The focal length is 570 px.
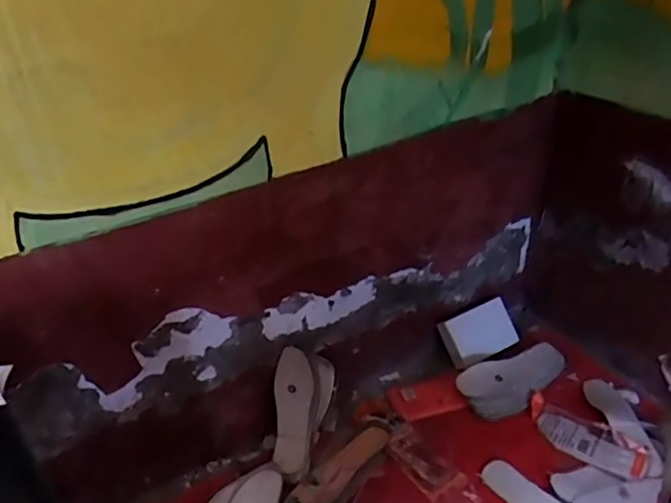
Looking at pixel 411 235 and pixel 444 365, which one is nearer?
pixel 411 235

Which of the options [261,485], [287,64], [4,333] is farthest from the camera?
[261,485]

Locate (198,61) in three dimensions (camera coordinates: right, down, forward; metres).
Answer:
(-0.182, -0.252, 0.763)

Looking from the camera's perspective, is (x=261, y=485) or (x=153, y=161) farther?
(x=261, y=485)

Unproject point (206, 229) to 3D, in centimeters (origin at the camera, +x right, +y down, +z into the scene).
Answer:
(-18.7, -3.2, 82.8)

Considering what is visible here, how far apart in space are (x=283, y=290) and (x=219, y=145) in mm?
282

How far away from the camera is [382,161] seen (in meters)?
0.938

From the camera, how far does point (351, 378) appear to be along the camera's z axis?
1.124m

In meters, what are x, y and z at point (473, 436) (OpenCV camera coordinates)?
(0.252, 0.337, 1.042)

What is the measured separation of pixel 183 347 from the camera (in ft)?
2.884

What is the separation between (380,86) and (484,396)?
0.618 m

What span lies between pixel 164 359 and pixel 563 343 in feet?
2.727

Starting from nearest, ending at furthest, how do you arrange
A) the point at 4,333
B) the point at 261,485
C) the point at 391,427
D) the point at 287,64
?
1. the point at 4,333
2. the point at 287,64
3. the point at 261,485
4. the point at 391,427

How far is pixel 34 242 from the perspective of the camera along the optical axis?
0.687 metres

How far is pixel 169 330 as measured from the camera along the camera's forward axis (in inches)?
33.61

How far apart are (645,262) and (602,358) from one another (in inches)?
9.69

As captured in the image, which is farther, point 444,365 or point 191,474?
point 444,365

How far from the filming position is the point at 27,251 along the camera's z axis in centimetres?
68.7

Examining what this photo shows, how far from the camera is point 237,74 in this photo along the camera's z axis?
30.97 inches

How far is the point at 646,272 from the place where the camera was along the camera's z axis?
40.54 inches

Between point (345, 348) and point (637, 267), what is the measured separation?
0.553 metres

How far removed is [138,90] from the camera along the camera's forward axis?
716 millimetres

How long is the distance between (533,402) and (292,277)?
21.22 inches
